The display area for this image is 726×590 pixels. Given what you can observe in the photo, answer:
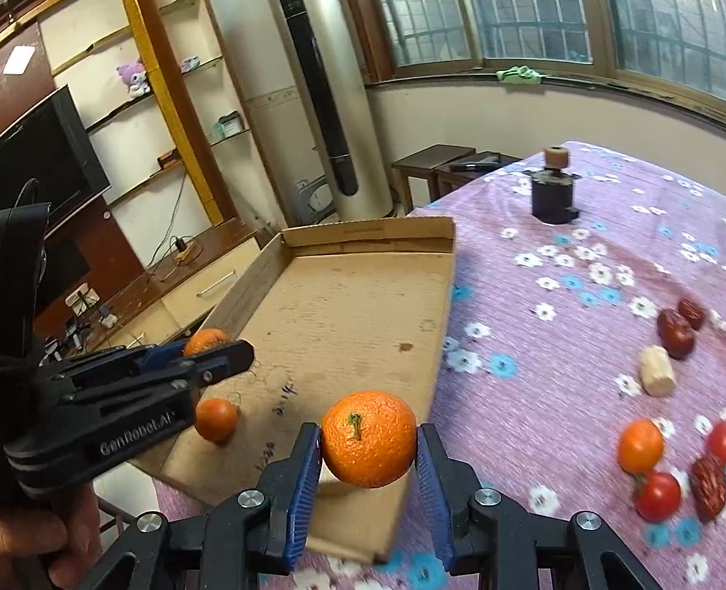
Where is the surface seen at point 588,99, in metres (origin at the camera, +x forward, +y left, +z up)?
(0.962, -0.843, 0.785)

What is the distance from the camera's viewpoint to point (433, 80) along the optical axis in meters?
1.518

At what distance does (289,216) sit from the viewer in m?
2.146

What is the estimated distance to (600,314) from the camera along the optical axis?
0.824 ft

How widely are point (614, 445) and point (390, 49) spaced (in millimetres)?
2263

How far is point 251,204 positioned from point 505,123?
1.519 m

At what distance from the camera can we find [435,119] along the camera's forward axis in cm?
165.8

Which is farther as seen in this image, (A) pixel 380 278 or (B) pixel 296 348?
(A) pixel 380 278

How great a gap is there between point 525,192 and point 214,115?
6.136 feet

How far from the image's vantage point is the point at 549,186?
1.171 ft

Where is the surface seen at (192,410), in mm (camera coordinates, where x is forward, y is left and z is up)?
(121, 68, -44)

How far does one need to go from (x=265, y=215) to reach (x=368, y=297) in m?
1.987

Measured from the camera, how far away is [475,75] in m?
1.315

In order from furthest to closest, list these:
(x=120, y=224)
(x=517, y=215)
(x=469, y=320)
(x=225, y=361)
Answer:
(x=120, y=224)
(x=517, y=215)
(x=469, y=320)
(x=225, y=361)

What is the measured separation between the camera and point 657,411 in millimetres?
168

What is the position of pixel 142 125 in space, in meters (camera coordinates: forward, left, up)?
(1.476, 1.203, 0.990)

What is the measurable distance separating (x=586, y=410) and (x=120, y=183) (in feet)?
7.010

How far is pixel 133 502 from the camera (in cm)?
97.5

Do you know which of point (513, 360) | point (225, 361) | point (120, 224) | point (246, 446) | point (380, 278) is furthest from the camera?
point (120, 224)

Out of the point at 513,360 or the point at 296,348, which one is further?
the point at 296,348

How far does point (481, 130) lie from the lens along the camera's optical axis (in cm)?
147.8

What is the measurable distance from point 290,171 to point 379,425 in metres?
2.208
